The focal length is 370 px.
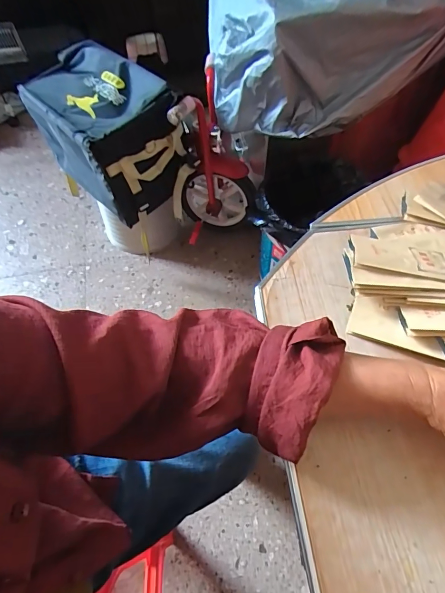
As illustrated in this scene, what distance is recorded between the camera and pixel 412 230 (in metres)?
0.393

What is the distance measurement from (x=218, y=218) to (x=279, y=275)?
3.331ft

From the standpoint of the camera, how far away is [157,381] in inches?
10.73

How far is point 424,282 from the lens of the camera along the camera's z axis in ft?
1.089

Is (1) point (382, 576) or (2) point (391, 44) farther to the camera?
(2) point (391, 44)

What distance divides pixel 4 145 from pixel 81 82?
0.904 metres

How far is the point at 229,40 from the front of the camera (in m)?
0.858

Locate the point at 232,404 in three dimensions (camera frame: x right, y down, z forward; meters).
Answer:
(0.007, 0.078, 0.266)

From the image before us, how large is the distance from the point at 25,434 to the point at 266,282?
240mm

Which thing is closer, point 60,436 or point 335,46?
point 60,436

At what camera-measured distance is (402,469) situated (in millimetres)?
283

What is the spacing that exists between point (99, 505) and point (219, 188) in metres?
1.047

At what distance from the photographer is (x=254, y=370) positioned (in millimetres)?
272

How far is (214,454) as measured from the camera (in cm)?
54.3

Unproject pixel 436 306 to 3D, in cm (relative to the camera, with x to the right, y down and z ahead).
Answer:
(19.1, 0.9, 33.0)

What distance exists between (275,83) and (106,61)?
548mm

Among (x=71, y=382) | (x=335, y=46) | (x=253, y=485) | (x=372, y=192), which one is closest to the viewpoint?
(x=71, y=382)

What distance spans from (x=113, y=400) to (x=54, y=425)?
0.131ft

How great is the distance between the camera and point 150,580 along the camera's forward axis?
2.418 feet

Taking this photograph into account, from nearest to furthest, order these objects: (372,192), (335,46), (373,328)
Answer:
(373,328), (372,192), (335,46)

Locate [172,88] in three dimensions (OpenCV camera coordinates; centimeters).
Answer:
(-12.0, -49.8, 88.7)

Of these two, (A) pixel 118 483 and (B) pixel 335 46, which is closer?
(A) pixel 118 483

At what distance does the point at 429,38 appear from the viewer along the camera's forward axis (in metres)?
0.830
